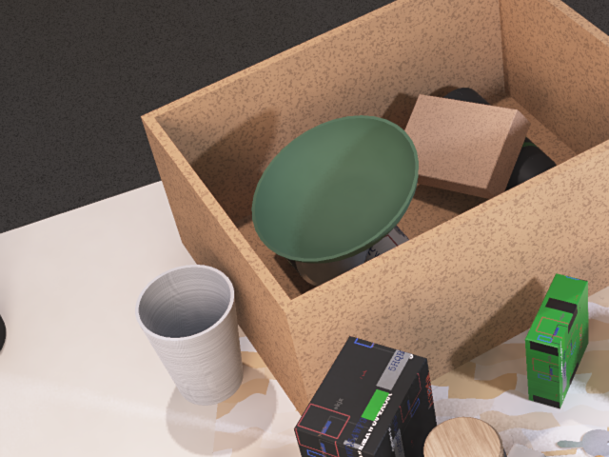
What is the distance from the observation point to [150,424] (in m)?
1.153

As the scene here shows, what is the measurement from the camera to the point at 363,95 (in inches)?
51.18

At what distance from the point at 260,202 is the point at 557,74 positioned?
0.342 m

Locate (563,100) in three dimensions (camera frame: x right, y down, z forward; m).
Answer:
(0.260, -0.128, 1.281)

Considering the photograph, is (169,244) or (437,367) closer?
(437,367)

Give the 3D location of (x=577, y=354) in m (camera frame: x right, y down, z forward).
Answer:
(0.236, 0.109, 1.105)

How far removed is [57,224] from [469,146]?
1.477 ft

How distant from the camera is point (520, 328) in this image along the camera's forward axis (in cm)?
115.4

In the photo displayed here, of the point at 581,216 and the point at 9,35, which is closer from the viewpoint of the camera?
the point at 581,216

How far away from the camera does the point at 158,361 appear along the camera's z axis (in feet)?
3.954

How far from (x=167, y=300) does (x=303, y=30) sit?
72.53 inches

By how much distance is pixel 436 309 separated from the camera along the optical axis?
42.48 inches

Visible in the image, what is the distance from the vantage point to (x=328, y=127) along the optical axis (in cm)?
116.1

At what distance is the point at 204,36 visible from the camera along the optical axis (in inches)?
116.48

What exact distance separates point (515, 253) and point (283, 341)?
0.695 ft

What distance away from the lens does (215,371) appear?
1121 mm

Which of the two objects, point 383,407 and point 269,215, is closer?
point 383,407
